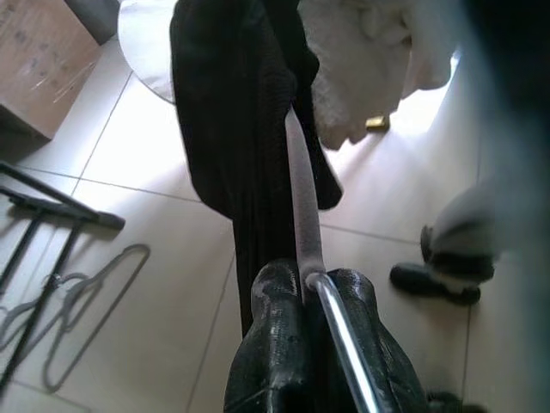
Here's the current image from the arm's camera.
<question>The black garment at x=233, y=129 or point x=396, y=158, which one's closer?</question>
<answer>the black garment at x=233, y=129</answer>
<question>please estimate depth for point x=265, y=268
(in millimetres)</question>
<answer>91 mm</answer>
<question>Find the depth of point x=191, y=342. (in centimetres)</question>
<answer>80.2 cm</answer>
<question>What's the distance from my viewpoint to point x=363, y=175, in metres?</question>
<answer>0.893 m</answer>
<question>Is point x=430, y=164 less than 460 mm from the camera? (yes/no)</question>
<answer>no</answer>
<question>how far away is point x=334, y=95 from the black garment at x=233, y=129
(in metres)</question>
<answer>0.334 m</answer>
